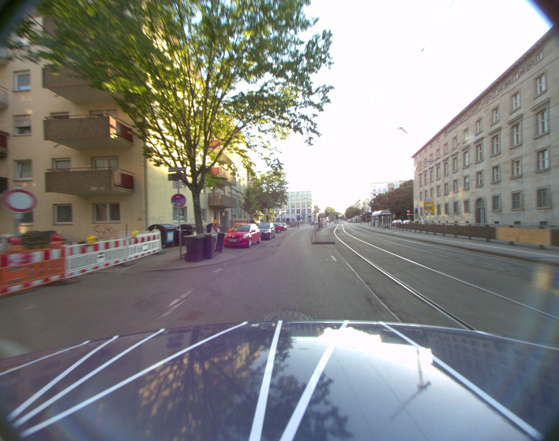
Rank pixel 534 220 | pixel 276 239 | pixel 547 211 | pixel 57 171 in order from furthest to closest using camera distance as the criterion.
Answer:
pixel 534 220 > pixel 547 211 > pixel 276 239 > pixel 57 171

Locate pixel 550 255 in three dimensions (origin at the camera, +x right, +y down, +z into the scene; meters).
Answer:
(10.55, 1.28, 7.68)

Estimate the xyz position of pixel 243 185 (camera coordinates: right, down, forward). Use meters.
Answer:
(-6.52, -6.61, 34.39)

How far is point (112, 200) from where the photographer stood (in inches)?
458

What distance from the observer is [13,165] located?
1205 centimetres

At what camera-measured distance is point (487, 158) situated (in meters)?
29.4

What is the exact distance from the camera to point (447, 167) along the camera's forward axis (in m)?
41.1

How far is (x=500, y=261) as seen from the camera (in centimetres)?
743

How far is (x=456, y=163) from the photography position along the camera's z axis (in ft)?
125

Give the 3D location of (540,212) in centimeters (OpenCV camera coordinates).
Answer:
(2871, -113, 2166)

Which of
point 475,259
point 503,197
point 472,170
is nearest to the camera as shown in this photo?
point 475,259

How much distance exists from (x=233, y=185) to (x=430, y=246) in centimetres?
2026

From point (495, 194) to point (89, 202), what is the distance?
149ft

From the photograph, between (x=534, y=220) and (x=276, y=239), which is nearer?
(x=276, y=239)

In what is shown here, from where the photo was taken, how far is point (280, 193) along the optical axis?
3055cm

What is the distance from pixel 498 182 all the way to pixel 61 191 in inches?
1781

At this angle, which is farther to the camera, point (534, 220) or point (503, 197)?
point (503, 197)

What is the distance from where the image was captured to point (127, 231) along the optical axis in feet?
37.9

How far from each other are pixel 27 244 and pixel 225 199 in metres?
13.1

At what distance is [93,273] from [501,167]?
4275 cm

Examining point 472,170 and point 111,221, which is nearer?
point 111,221

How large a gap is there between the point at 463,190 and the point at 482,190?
5.09m

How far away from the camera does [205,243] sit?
26.5ft
